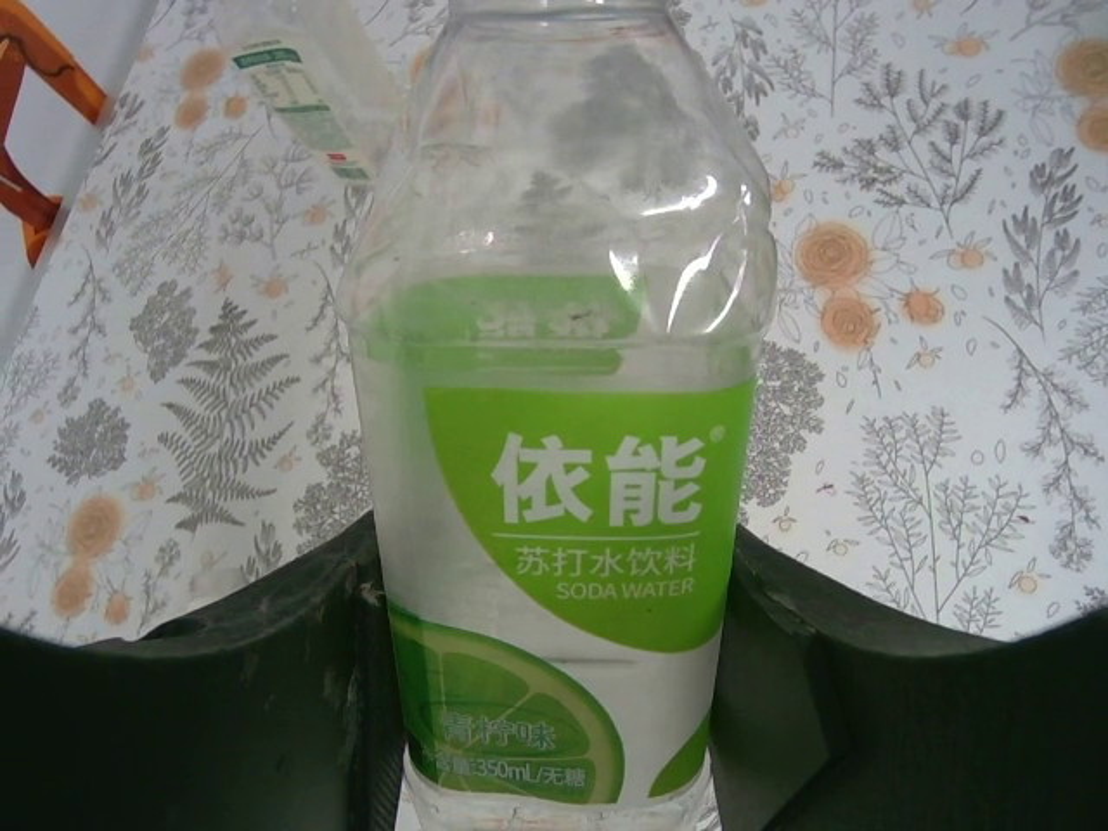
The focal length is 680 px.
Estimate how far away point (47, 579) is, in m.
0.433
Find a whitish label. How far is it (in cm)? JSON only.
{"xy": [295, 70], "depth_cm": 36.4}
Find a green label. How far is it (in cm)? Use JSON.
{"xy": [570, 345], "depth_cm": 7.9}
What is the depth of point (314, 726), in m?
0.079
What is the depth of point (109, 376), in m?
0.468
